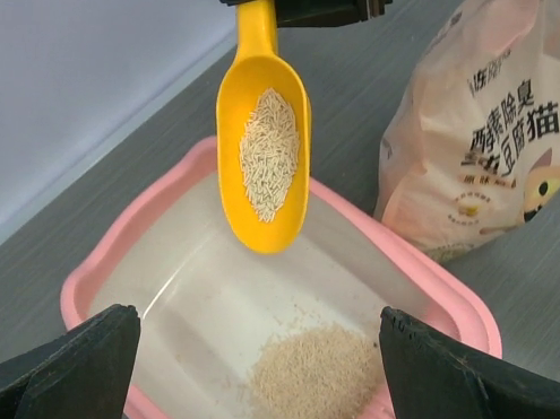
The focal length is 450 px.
Question: On screen, must the handle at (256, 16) move down or up to reach the litter box at (210, 298)? Answer in JSON.
Answer: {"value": "down"}

Question: Which way does the litter box at (210, 298) need to move relative to the camera to reach the handle, farther or closer? Answer in JSON.
Answer: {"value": "closer"}

Question: As pictured, are the gripper fingers to the right or the left of the litter box at (210, 298)? Answer in JSON.
Answer: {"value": "right"}

